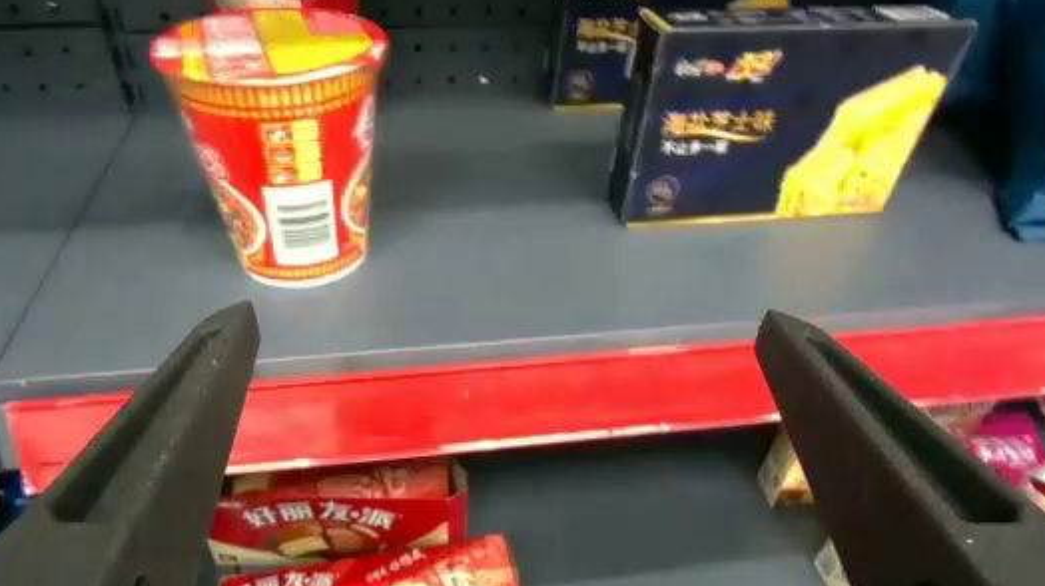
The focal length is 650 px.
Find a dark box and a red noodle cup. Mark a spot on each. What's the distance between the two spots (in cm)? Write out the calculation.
Dark box: at (784, 96), depth ≈ 32.8 cm
Red noodle cup: at (272, 68), depth ≈ 25.2 cm
Difference in the image plane ≈ 23.7 cm
Depth difference = 32.8 - 25.2 = 7.6 cm
Total distance = √(difference in the image plane² + depth difference²) = √(23.7² + 7.6²) = 24.9 cm
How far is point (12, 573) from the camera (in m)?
0.064
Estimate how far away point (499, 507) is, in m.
0.692
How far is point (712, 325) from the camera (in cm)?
30.3
